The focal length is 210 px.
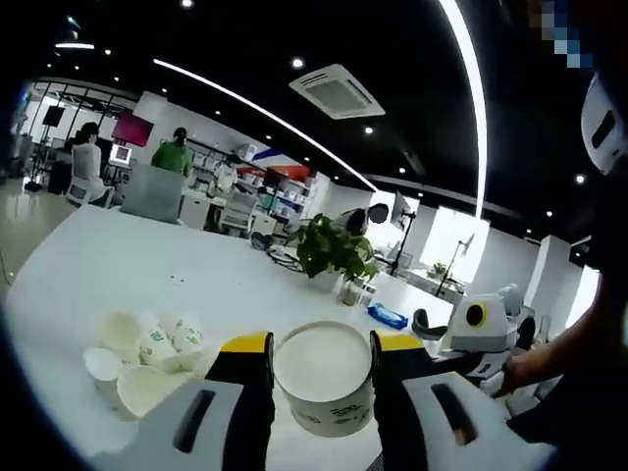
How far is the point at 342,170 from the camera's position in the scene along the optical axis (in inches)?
243.17

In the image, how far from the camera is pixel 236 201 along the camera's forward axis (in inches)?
113.35

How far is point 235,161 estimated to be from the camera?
3855mm

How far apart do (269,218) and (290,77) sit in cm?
226.5

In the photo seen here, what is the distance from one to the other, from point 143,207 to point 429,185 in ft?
18.605

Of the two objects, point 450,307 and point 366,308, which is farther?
point 450,307

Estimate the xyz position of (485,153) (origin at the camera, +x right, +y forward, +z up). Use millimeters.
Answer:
(2099, 1843, 1028)

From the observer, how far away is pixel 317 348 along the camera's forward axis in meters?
0.095

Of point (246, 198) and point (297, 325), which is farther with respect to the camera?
point (246, 198)

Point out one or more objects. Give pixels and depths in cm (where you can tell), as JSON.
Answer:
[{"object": "paper cup", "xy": [325, 379], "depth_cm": 8.0}, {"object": "potted plant", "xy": [333, 250], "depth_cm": 80.5}, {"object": "desk", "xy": [117, 256]}]

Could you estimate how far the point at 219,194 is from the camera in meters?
3.444

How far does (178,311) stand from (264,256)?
70.3 cm

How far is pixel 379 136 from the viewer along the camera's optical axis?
3.575 m

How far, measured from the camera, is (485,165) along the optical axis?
208.3cm

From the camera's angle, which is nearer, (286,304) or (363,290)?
(286,304)

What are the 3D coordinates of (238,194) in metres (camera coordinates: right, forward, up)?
(-1.187, 2.884, 0.595)

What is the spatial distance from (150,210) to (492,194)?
18.184 feet

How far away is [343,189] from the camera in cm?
668.8
